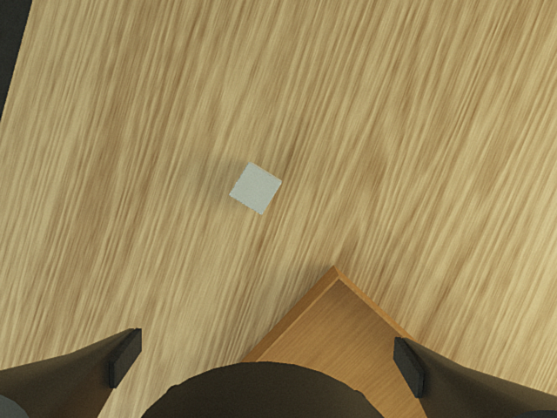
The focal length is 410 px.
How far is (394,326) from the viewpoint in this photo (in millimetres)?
362

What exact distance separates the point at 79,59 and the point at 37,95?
50 millimetres

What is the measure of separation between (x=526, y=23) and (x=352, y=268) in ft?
0.880

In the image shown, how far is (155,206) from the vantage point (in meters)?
0.384

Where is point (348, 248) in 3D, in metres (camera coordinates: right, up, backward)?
(0.066, -0.038, -0.390)

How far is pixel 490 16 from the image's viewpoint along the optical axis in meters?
0.365

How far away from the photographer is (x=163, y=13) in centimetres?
36.4

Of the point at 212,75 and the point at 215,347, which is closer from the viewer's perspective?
the point at 212,75

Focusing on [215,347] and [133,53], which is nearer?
[133,53]

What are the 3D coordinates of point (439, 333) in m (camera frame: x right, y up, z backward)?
(0.156, -0.121, -0.400)

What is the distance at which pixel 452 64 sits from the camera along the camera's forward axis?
370 millimetres

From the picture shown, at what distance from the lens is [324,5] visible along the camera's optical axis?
1.193ft

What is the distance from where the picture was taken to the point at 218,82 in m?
0.371

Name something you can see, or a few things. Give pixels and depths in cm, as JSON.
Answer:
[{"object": "block", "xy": [255, 187], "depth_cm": 35.0}]

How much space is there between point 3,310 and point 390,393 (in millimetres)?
384

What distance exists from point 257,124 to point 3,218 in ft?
0.829

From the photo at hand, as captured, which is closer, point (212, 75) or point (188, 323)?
point (212, 75)

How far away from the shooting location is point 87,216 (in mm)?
385
